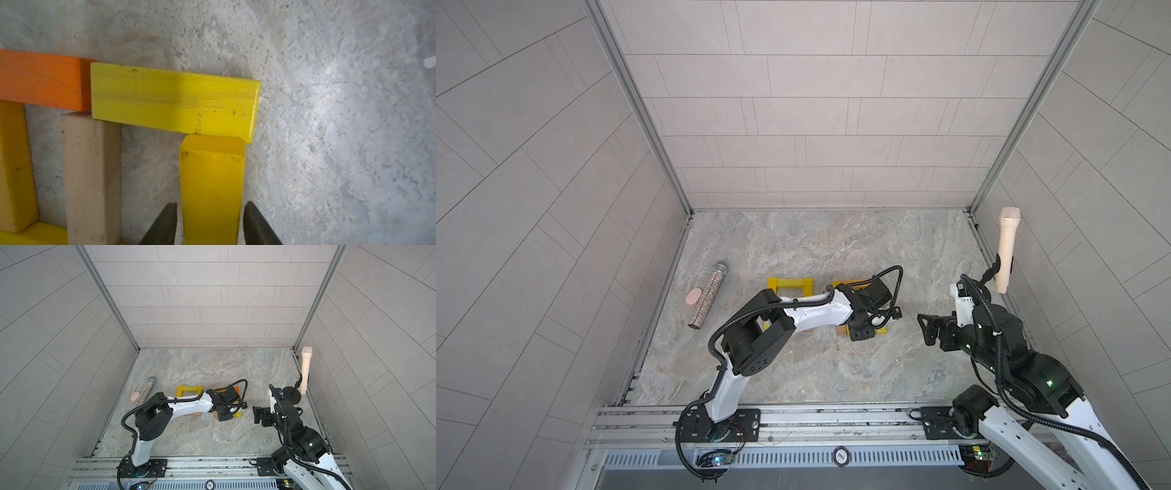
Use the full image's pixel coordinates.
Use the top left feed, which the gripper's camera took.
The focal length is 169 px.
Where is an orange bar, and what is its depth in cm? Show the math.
Location: (28, 81)
Edges: (30, 104), (36, 53)
Size in pixels = √((36 - 30)² + (104 - 53)²) = 51 px
Real size ≈ 2.7 cm
Depth = focal length · real size / size in pixels = 169 · 2.7 / 51 = 8.9 cm
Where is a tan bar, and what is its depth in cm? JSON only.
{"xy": [92, 180], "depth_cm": 9.8}
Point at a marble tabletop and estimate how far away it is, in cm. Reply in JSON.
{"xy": [343, 110], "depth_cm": 8.7}
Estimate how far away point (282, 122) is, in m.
0.092
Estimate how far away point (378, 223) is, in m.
0.094
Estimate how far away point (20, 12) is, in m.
0.101
